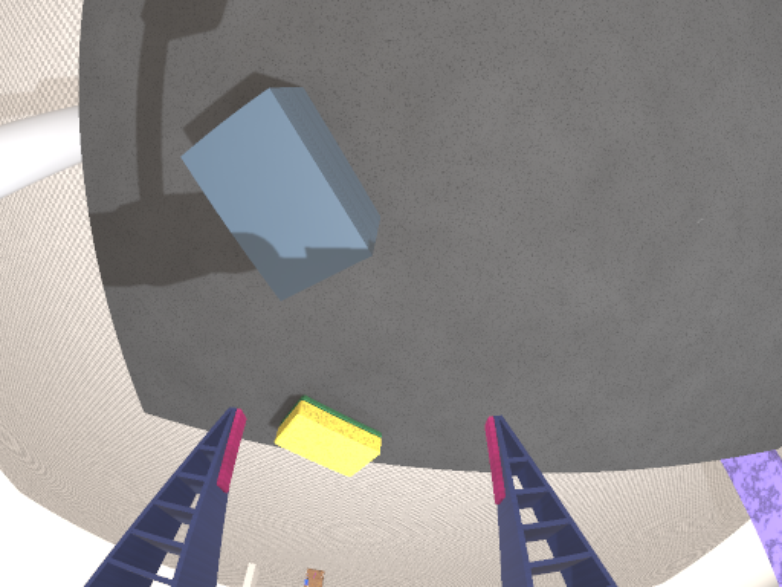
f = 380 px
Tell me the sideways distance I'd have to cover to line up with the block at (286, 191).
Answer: It comes to 4.5 centimeters to the left.
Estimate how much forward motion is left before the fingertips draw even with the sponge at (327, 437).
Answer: Close to 9.8 centimeters.
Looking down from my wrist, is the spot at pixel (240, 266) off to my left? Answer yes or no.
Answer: Yes.
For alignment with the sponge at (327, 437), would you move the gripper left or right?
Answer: For the sponge at (327, 437), it's left.
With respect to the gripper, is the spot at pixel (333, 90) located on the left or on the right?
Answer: Left, I think.
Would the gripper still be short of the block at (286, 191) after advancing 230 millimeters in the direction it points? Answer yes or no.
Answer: No.
